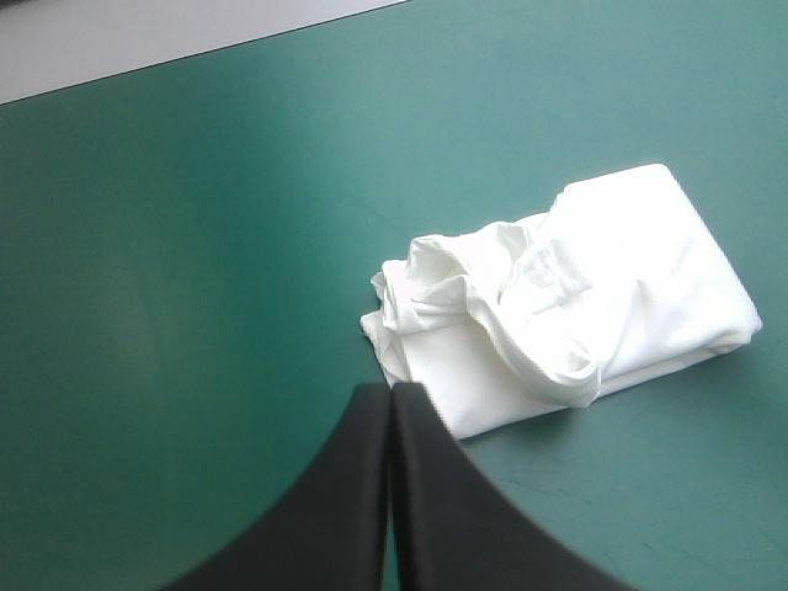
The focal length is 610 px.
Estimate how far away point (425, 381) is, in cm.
43.5
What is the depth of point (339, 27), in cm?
63.1
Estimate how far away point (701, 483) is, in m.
0.41
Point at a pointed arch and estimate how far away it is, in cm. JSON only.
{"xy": [548, 351], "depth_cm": 40.9}
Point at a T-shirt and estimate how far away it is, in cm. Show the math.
Pixel: (579, 309)
Edge pixels: (379, 365), (718, 246)
Apparent size = √((718 - 379)² + (365 - 246)²) = 359 px
Real size ≈ 27.0 cm
Distance from the camera = focal length · real size / apparent size = 610 · 27.0 / 359 = 45.9 cm
